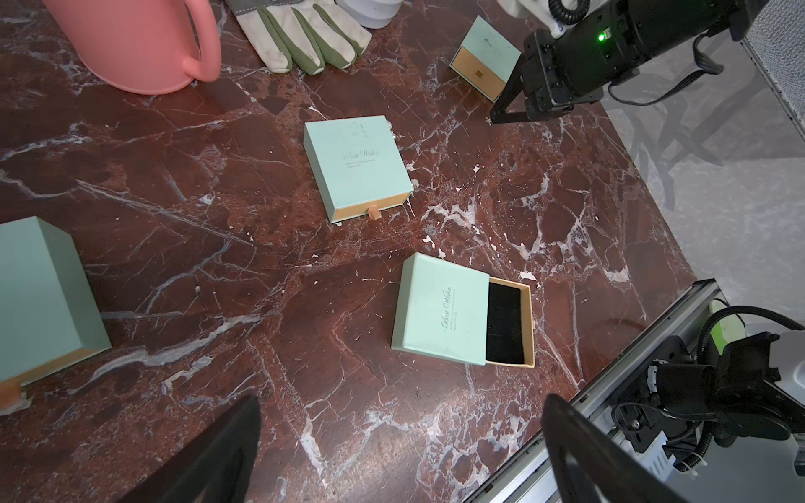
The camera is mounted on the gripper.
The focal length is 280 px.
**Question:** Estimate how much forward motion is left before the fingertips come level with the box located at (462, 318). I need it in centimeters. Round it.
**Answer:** About 17 centimeters along the axis.

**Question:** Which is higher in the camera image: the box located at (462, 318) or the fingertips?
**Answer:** In the camera image, the box located at (462, 318) appears higher than the fingertips.

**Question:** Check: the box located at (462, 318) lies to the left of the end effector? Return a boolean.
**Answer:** false

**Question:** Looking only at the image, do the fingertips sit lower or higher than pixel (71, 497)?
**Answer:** In the image, the fingertips appear higher than pixel (71, 497).

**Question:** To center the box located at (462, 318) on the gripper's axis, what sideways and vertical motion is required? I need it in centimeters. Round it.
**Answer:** Move the gripper 6 centimeters to the right and 10 centimeters down.

